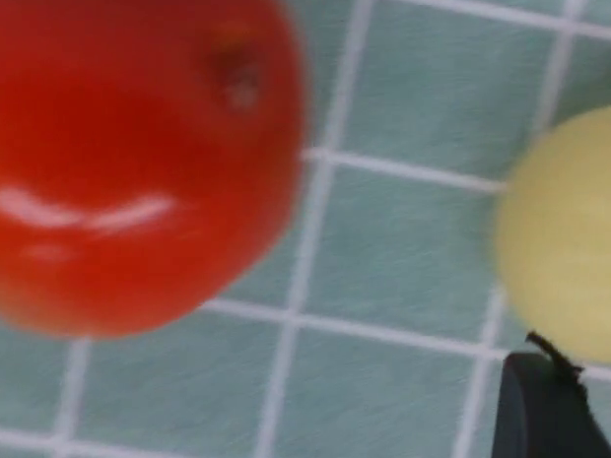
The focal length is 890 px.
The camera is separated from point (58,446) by 216 millimeters.
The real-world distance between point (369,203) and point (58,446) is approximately 95 millimeters.
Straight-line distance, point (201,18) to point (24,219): 42 millimeters.
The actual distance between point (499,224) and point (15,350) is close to 116 millimeters.
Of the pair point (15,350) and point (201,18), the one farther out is point (15,350).
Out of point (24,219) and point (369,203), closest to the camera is point (24,219).
